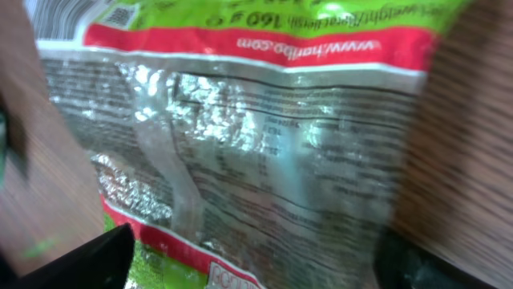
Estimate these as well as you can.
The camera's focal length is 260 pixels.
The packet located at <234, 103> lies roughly 0.053 metres from the fingertips.
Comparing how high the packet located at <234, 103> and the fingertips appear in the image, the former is higher.
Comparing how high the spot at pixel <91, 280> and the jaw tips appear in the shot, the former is lower.
